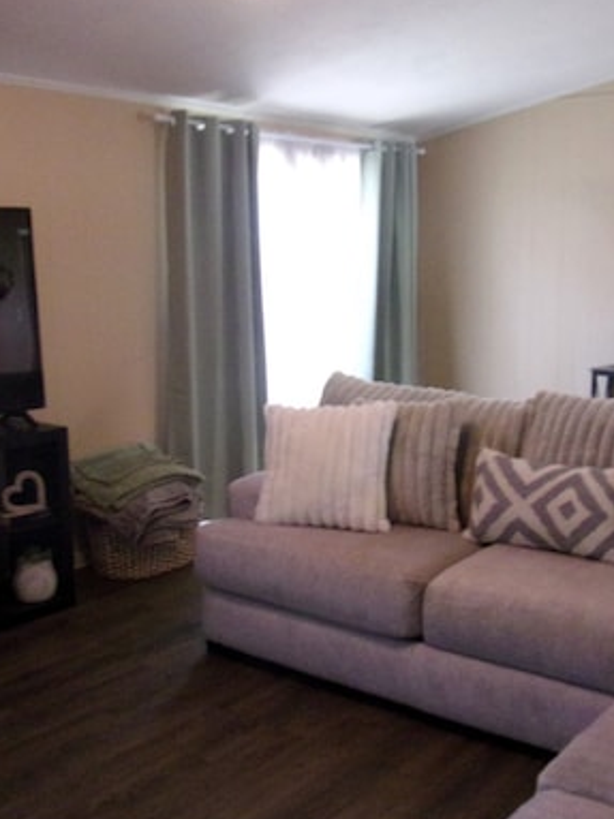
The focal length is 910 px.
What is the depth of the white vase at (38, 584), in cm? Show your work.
Opposite edges: (34, 560), (34, 604)
Physical size ≈ 16.6 cm
Apparent size = 604 − 560 = 44 px
Depth = focal length × physical size / apparent size = 910 × 16.6 / 44 = 343.3 cm
